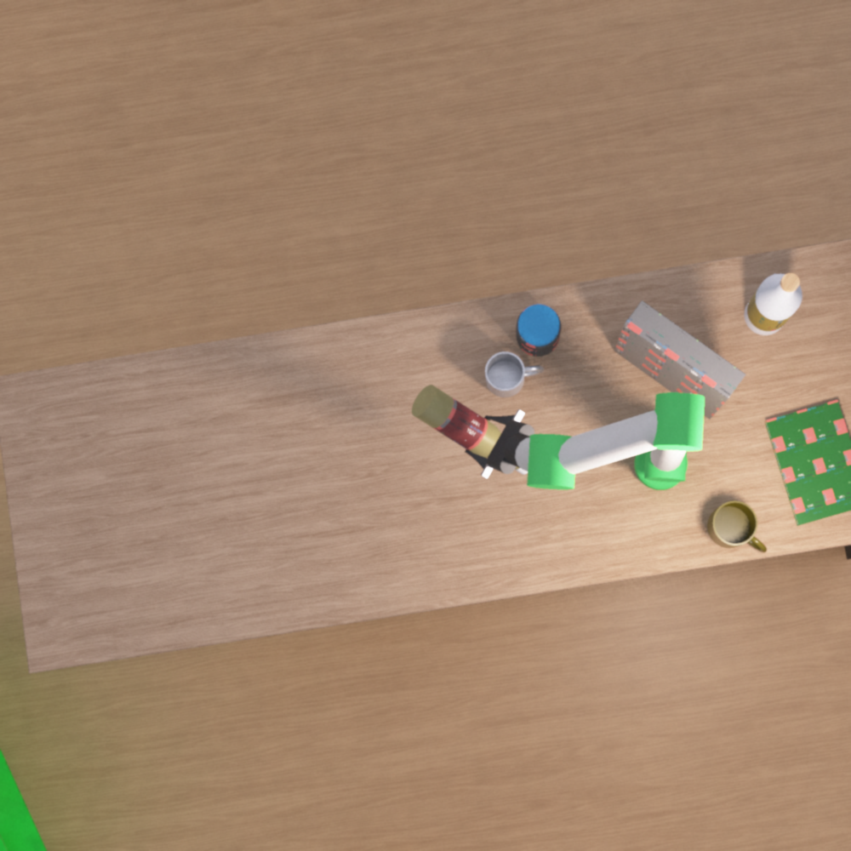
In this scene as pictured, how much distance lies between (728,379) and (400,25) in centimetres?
167.5

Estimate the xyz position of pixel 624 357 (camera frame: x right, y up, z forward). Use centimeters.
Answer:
(36.6, 12.5, 327.3)

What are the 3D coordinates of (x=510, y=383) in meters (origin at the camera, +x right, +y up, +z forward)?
(0.156, 0.078, 3.279)

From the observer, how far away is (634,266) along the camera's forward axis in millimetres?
4187

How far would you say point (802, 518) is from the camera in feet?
10.536

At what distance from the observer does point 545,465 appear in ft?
8.853

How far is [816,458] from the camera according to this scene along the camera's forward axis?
322.4 centimetres

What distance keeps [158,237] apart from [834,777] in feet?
6.604

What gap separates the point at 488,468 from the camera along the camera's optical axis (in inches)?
113.29

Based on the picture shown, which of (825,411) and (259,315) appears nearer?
(825,411)

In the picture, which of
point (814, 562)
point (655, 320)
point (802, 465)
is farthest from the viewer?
point (814, 562)

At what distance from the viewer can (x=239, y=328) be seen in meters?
4.214

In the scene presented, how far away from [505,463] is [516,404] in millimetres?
458

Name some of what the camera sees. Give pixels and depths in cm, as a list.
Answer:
- mug (734, 526): 322.7 cm
- bottle (773, 303): 306.1 cm

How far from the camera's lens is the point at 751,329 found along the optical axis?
3.270m

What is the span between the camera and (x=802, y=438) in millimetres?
3229

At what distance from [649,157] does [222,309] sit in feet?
3.533

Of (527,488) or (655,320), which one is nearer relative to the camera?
(655,320)
